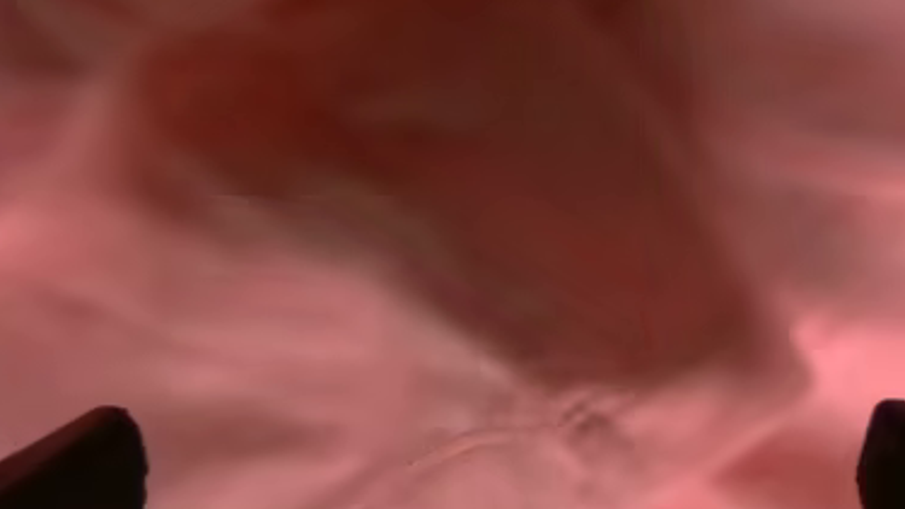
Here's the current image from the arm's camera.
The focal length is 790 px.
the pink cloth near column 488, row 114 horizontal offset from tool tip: Right 0.1 centimeters.
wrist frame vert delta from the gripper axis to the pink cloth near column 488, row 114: Up 2.2 centimeters.
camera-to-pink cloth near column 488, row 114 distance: 13.2 centimeters.
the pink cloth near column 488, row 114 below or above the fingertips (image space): Above.
